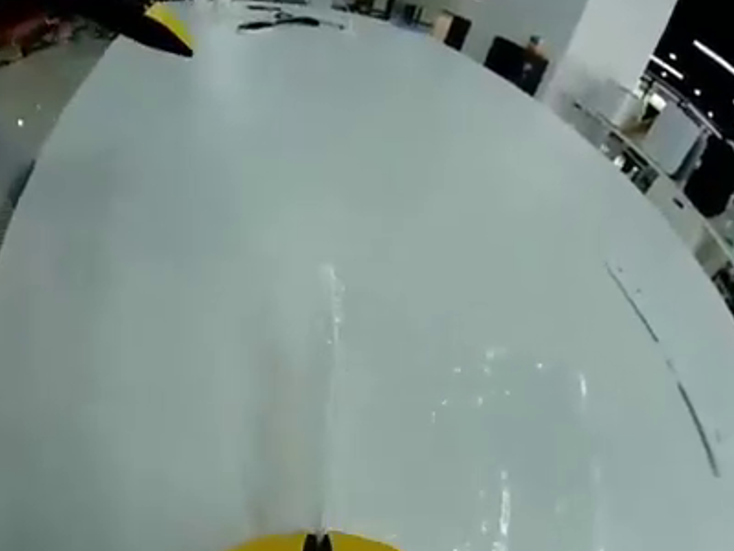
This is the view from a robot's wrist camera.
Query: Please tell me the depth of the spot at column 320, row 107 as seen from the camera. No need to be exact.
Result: 0.43 meters
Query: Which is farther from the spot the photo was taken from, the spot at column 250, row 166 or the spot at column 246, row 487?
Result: the spot at column 250, row 166
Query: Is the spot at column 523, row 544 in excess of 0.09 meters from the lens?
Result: yes
